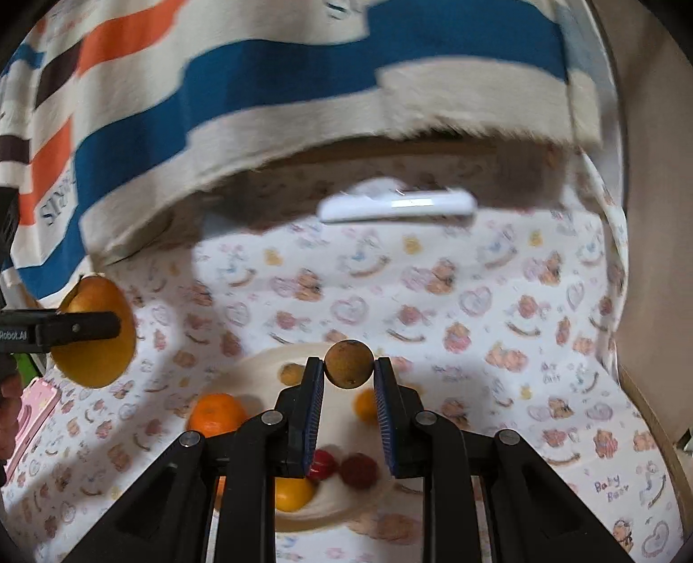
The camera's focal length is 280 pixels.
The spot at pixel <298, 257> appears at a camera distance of 0.258 m.
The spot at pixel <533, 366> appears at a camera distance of 0.234 m.
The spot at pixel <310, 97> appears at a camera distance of 0.213 m.
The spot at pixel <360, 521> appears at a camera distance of 0.130 m.
